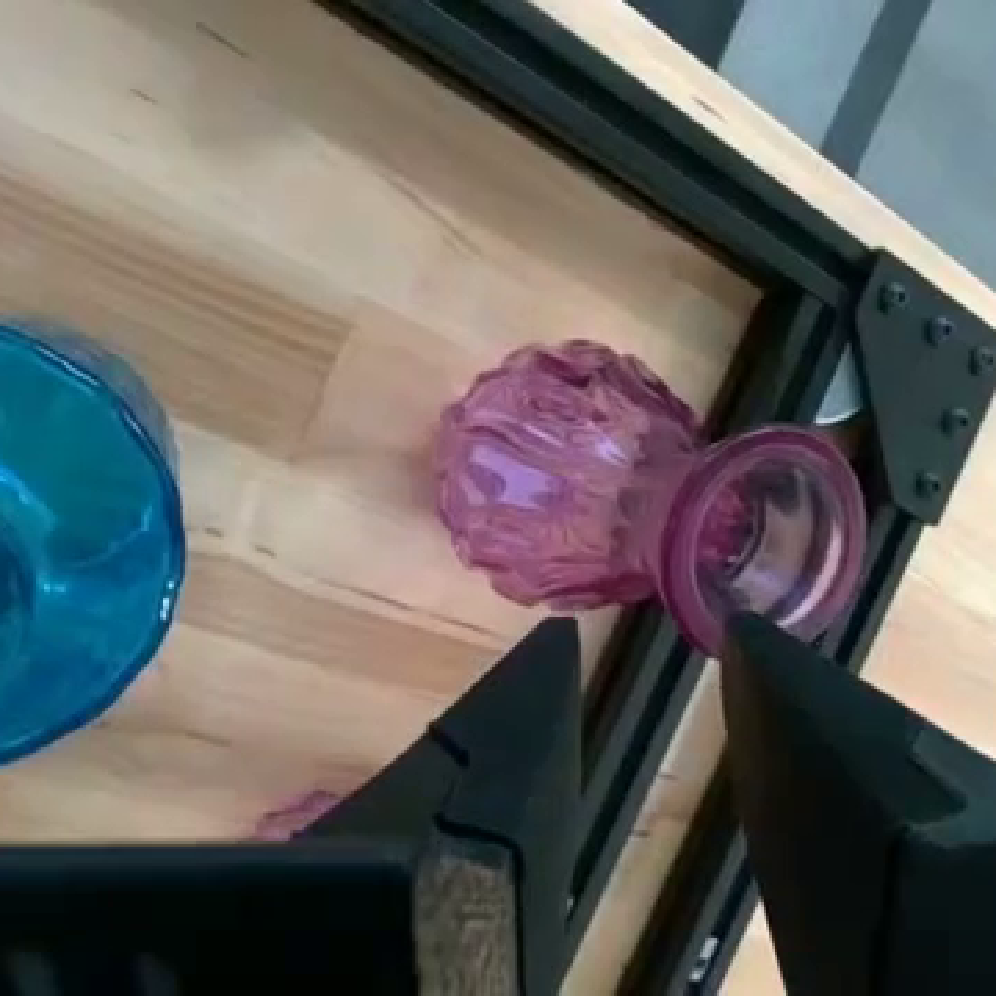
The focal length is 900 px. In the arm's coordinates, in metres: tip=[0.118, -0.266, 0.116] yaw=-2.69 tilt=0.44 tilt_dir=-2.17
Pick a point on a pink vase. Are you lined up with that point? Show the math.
Pink vase: at (610, 513)
Spot straight below the gripper: (485, 543)
Gap right in the image ≈ 0.019 m
Gap up in the image ≈ 0.007 m
Image right, in the arm's axes = (cos(yaw), sin(yaw)) = (cos(-2.69), sin(-2.69)) = (-0.900, -0.436)
Image up, in the arm's axes = (-sin(yaw), cos(yaw)) = (0.436, -0.900)
Move = gap right × image right + gap up × image up = 0.019 × (-0.900, -0.436) + 0.007 × (0.436, -0.900) = (-0.014, -0.015) m
New position = tip + move = (0.118, -0.266) + (-0.014, -0.015) = (0.104, -0.281) m
Distance to move = √((-0.014)² + (-0.015)²) = 0.021 m
Lined up (within 0.02 m)? 0.021 ≥ 0.02, so no
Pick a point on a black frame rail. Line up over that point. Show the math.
Black frame rail: at (847, 300)
Spot straight below the gripper: (485, 543)
Gap right in the image ≈ 0.114 m
Gap up in the image ≈ 0.052 m
Image right, in the arm's axes = (cos(yaw), sin(yaw)) = (cos(-2.69), sin(-2.69)) = (-0.900, -0.436)
Image up, in the arm's axes = (-sin(yaw), cos(yaw)) = (0.436, -0.900)
Move = gap right × image right + gap up × image up = 0.114 × (-0.900, -0.436) + 0.052 × (0.436, -0.900) = (-0.080, -0.097) m
New position = tip + move = (0.118, -0.266) + (-0.080, -0.097) = (0.038, -0.363) m
Distance to move = √((-0.080)² + (-0.097)²) = 0.126 m
Lined up already (within 0.02 m)? 0.126 ≥ 0.02, so no
